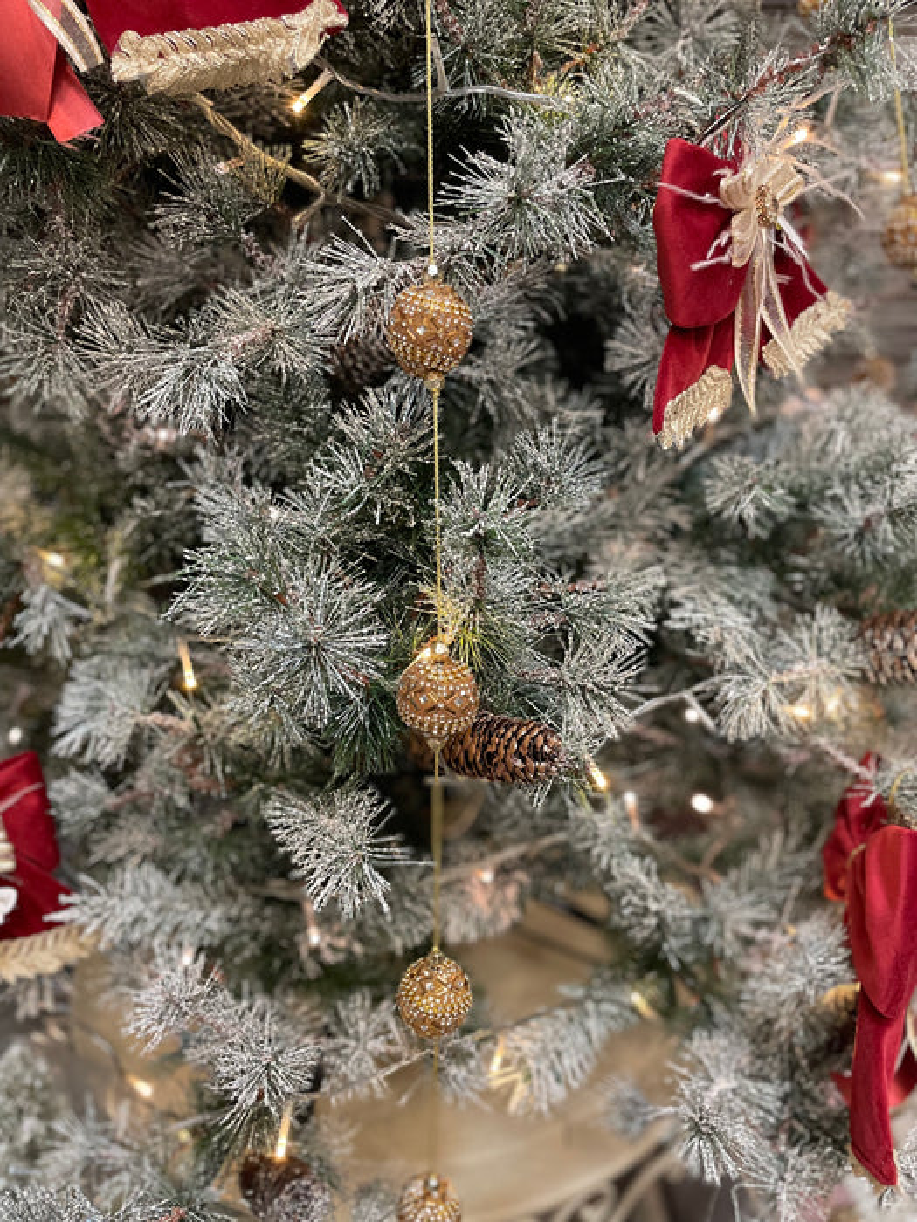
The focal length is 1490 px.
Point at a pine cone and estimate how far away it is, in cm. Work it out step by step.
Position in the image: (505, 751)
Edges: (444, 748), (563, 753)
Apparent span = sqrt((563 - 444)^2 + (753 - 748)^2) = 119 px
Real span: about 5.9 cm
Depth = focal length * real span / apparent span = 1490 * 5.9 / 119 = 73.9 cm
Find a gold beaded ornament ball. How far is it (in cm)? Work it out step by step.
Position in the image: (430, 330)
Edges: (430, 388), (432, 276)
Apparent span = sqrt((432 - 430)^2 + (388 - 276)^2) = 112 px
Real span: about 5.4 cm
Depth = focal length * real span / apparent span = 1490 * 5.4 / 112 = 71.8 cm
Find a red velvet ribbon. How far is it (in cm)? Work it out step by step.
Position in the image: (706, 283)
Edges: (661, 430), (699, 147)
Apparent span = sqrt((699 - 661)^2 + (430 - 147)^2) = 286 px
Real span: about 14.5 cm
Depth = focal length * real span / apparent span = 1490 * 14.5 / 286 = 75.5 cm
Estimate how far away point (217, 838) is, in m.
0.94
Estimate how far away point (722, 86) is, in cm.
77.8
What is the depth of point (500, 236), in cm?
75.4
